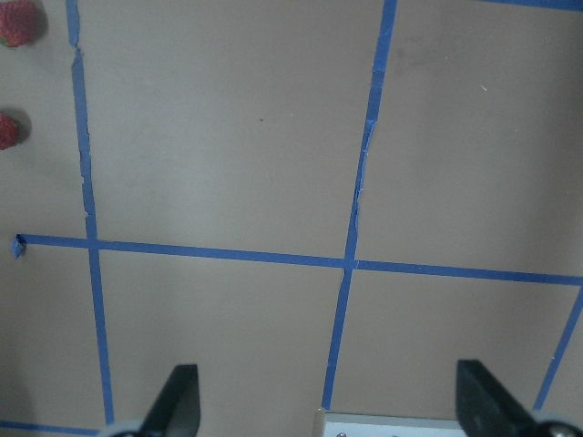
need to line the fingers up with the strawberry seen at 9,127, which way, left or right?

left

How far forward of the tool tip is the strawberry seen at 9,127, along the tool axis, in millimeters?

around 193 mm

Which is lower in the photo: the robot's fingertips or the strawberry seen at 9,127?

the robot's fingertips

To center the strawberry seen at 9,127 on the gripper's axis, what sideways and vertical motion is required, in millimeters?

left 245 mm; up 114 mm

